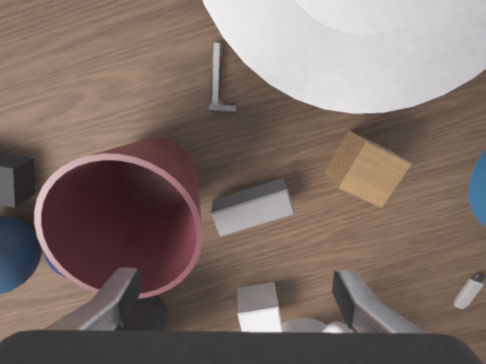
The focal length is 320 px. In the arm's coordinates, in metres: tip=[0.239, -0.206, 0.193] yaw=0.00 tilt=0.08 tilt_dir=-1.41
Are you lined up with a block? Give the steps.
Block: pixel (251, 207)
Where the gripper would land: (236, 177)
Offset right in the picture ≈ 0.011 m
Offset up in the picture ≈ -0.013 m
Picture right, in the arm's axes = (cos(yaw), sin(yaw)) = (cos(0.00), sin(0.00)) = (1.000, 0.000)
Picture up, in the arm's axes = (-sin(yaw), cos(yaw)) = (0.000, 1.000)
Move = offset right · picture right + offset up · picture up = 0.011 · (1.000, 0.000) + (-0.013) · (0.000, 1.000) = (0.011, -0.013) m
Goal = tip + move = (0.239, -0.206) + (0.011, -0.013) = (0.250, -0.219) m
Distance to move = √(0.011² + (-0.013)²) = 0.017 m
Lined up (within 0.02 m)? 0.017 < 0.02, so yes
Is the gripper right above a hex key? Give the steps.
Hex key: pixel (217, 82)
Where the gripper would land: (236, 177)
Offset right in the picture ≈ -0.013 m
Offset up in the picture ≈ 0.069 m
Picture right, in the arm's axes = (cos(yaw), sin(yaw)) = (cos(0.00), sin(0.00)) = (1.000, 0.000)
Picture up, in the arm's axes = (-sin(yaw), cos(yaw)) = (0.000, 1.000)
Move = offset right · picture right + offset up · picture up = -0.013 · (1.000, 0.000) + 0.069 · (0.000, 1.000) = (-0.013, 0.069) m
Goal = tip + move = (0.239, -0.206) + (-0.013, 0.069) = (0.226, -0.137) m
Distance to move = √((-0.013)² + 0.069²) = 0.070 m
Lined up (within 0.02 m)? 0.070 ≥ 0.02, so no
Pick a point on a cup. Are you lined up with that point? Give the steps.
Cup: pixel (123, 215)
Where the gripper would land: (236, 177)
Offset right in the picture ≈ -0.079 m
Offset up in the picture ≈ -0.020 m
Picture right, in the arm's axes = (cos(yaw), sin(yaw)) = (cos(0.00), sin(0.00)) = (1.000, 0.000)
Picture up, in the arm's axes = (-sin(yaw), cos(yaw)) = (0.000, 1.000)
Move = offset right · picture right + offset up · picture up = -0.079 · (1.000, 0.000) + (-0.020) · (0.000, 1.000) = (-0.079, -0.020) m
Goal = tip + move = (0.239, -0.206) + (-0.079, -0.020) = (0.160, -0.226) m
Distance to move = √((-0.079)² + (-0.020)²) = 0.081 m
Lined up (within 0.02 m)? 0.081 ≥ 0.02, so no
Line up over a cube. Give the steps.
Cube: pixel (259, 309)
Where the gripper would land: (236, 177)
Offset right in the picture ≈ 0.019 m
Offset up in the picture ≈ -0.099 m
Picture right, in the arm's axes = (cos(yaw), sin(yaw)) = (cos(0.00), sin(0.00)) = (1.000, 0.000)
Picture up, in the arm's axes = (-sin(yaw), cos(yaw)) = (0.000, 1.000)
Move = offset right · picture right + offset up · picture up = 0.019 · (1.000, 0.000) + (-0.099) · (0.000, 1.000) = (0.019, -0.099) m
Goal = tip + move = (0.239, -0.206) + (0.019, -0.099) = (0.258, -0.305) m
Distance to move = √(0.019² + (-0.099)²) = 0.101 m
Already lined up (within 0.02 m)? 0.101 ≥ 0.02, so no
